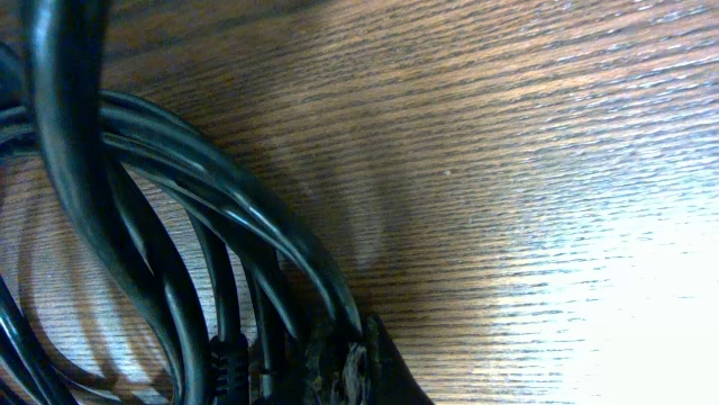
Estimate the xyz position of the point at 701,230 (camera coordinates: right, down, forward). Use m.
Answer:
(0.073, 0.006, 0.076)

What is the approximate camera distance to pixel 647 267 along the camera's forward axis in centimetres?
8.0

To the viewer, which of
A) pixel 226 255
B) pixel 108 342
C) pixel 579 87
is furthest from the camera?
pixel 108 342

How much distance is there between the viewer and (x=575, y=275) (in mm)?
84

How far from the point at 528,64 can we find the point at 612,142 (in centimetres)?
2.5

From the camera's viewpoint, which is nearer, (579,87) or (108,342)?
(579,87)

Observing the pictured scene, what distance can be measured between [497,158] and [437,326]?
46 mm

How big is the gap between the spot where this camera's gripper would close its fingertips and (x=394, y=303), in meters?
0.013

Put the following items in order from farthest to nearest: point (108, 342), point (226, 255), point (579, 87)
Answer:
point (108, 342), point (226, 255), point (579, 87)

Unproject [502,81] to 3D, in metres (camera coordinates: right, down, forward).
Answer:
(0.033, -0.027, 0.081)

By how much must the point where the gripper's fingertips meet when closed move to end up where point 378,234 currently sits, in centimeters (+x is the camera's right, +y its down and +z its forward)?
(0.6, -2.6, 0.0)

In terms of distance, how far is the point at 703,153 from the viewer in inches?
2.91

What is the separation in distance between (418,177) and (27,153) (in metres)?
0.123

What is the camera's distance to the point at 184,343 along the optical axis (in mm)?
91

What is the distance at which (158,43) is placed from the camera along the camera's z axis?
101 millimetres

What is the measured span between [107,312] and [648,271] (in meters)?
0.160

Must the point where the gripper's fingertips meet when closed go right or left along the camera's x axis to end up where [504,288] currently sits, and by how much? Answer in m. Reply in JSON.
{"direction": "right", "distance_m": 0.037}

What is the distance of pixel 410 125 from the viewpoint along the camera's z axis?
0.088 metres

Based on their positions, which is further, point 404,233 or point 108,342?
point 108,342

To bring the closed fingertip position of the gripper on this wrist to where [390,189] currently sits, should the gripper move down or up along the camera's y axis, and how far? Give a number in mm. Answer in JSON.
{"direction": "up", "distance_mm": 38}

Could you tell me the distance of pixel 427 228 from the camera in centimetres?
9.1

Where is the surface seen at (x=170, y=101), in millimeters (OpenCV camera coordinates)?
(-53, -28, 104)

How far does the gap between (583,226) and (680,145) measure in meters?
0.024

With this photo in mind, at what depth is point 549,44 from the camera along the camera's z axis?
0.254 ft

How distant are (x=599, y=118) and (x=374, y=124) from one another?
49 mm

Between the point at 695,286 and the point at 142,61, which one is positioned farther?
the point at 142,61

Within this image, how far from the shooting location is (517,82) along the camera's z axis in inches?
3.16
